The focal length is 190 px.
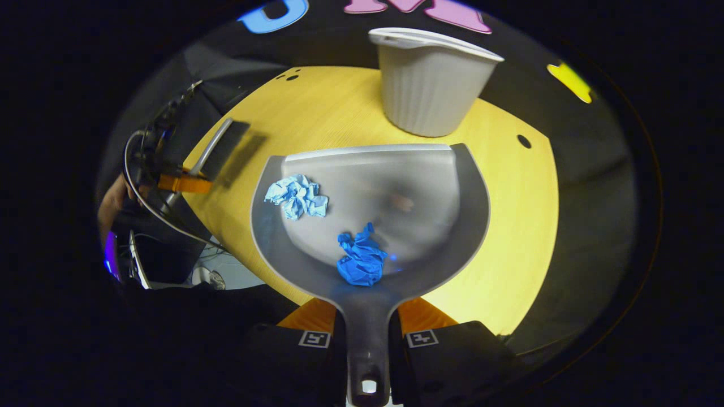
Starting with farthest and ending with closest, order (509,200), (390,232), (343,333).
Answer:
(509,200)
(390,232)
(343,333)

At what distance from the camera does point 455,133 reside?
0.912 feet

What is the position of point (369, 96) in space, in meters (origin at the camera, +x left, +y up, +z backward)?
(-0.013, 0.283, -0.333)

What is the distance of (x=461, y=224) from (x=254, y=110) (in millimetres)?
528

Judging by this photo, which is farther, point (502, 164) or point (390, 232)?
point (502, 164)

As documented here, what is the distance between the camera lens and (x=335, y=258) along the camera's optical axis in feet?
0.508

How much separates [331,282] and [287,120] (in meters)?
0.369

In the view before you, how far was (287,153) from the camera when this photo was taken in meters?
0.294

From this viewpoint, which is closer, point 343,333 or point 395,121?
point 343,333

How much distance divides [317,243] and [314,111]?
325 mm

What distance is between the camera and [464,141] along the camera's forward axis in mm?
271

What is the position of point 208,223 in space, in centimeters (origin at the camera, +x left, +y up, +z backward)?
(30.3, -3.3, -25.8)

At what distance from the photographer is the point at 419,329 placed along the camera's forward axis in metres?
0.071

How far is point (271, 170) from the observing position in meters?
0.164

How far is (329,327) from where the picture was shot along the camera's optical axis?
76 millimetres

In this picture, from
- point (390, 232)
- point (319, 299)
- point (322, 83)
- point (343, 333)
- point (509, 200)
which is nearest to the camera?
point (343, 333)

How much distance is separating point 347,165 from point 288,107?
31.4 centimetres

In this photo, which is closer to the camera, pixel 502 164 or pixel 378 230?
pixel 378 230

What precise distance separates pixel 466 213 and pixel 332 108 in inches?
13.58

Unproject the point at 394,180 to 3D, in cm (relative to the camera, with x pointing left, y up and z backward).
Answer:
(-3.0, 3.0, -17.1)

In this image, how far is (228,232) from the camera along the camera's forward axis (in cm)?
25.0

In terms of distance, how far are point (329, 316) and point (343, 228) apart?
9.3cm

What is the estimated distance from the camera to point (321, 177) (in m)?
0.179
